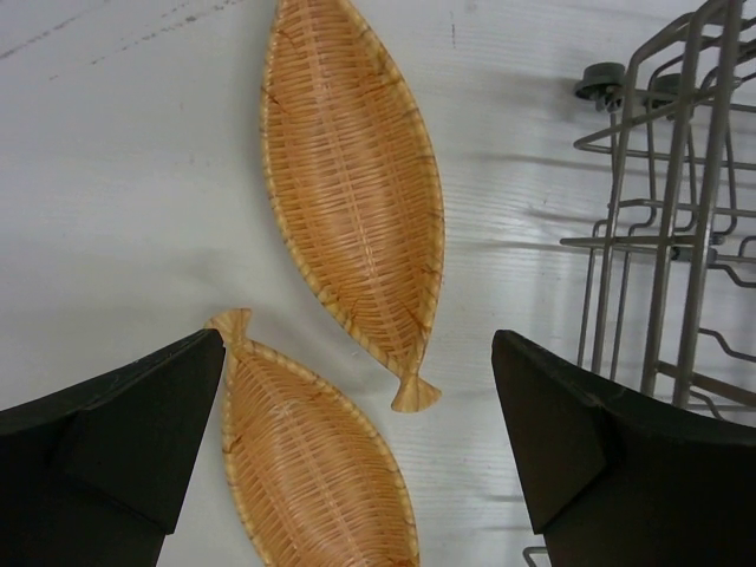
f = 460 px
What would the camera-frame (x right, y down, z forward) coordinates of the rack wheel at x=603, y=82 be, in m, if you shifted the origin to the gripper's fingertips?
(0.152, -0.153, 0.152)

